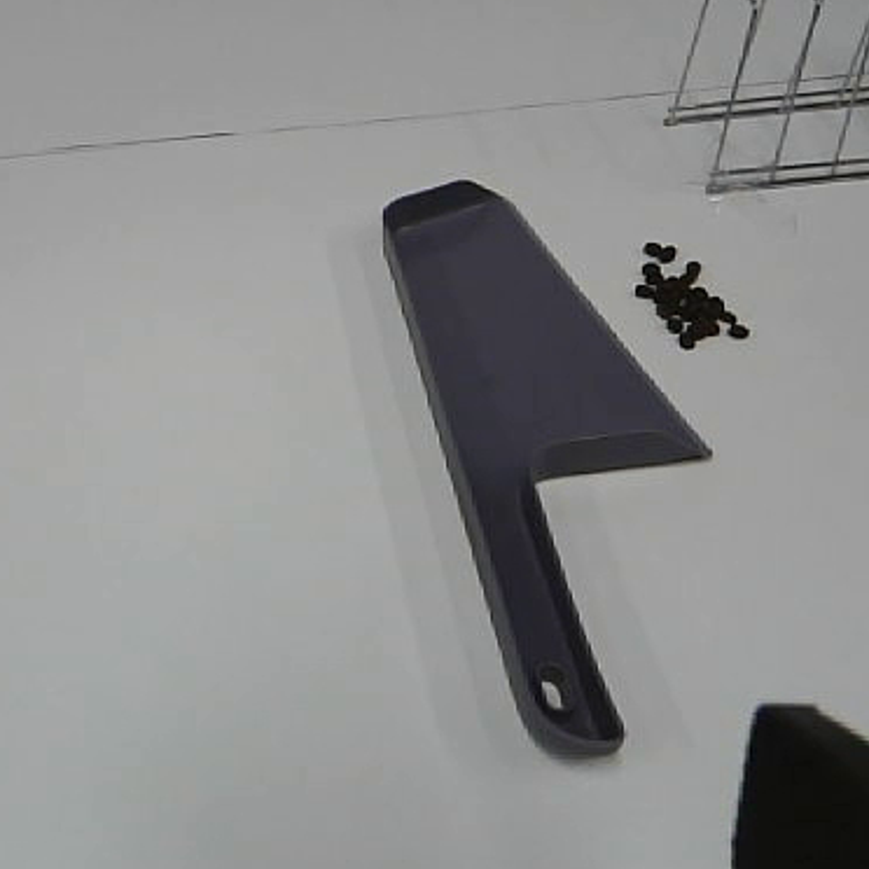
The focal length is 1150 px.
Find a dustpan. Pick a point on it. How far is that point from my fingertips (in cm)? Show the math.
Where the fingertips would meet: at (340, 793), depth ≈ 12.1 cm
Dustpan: at (533, 449), depth ≈ 49.2 cm
Ahead = object depth − fingertip depth = 49.2 − 12.1 = 37.1 cm
Right of the fingertips ≈ 8.2 cm
Down from the fingertips ≈ -4.9 cm
Distance = √(ahead² + right² + down²) = √(37.1² + 8.2² + (-4.9)²) = 38.3 cm
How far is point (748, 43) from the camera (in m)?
0.686
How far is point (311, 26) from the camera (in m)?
0.751
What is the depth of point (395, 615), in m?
0.435
